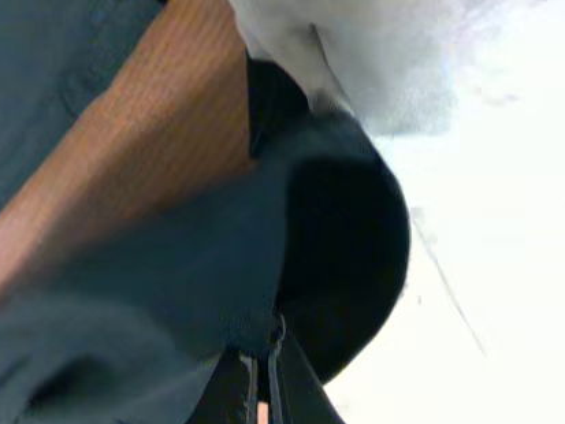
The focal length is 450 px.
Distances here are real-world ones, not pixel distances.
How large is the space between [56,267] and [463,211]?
197 mm

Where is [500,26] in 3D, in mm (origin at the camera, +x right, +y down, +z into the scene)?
(60, -51, 124)

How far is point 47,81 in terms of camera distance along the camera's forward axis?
0.20 meters

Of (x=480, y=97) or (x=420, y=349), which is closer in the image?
(x=480, y=97)

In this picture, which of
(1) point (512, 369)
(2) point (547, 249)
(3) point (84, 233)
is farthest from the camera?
(3) point (84, 233)

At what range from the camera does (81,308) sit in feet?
0.73

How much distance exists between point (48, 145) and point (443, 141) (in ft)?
0.59

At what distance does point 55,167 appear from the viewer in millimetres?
214

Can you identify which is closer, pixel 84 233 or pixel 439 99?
pixel 439 99

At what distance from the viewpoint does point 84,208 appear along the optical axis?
0.22 meters

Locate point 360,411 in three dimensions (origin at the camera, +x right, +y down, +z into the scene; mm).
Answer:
(34, 88, 200)

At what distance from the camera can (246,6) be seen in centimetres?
15.4

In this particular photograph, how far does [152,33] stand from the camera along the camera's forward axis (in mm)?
181

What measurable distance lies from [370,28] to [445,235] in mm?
76

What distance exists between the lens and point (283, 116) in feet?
0.56

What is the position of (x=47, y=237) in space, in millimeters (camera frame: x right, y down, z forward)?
(-124, 13, 227)

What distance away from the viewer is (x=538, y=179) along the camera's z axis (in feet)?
0.46

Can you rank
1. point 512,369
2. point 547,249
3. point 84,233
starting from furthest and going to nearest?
point 84,233 > point 512,369 > point 547,249

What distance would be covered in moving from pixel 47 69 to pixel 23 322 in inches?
5.52

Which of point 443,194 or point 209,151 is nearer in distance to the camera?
point 443,194

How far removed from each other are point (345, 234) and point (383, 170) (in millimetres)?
29

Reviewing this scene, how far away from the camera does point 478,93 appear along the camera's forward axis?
13.3 centimetres

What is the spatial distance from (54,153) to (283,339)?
0.583ft
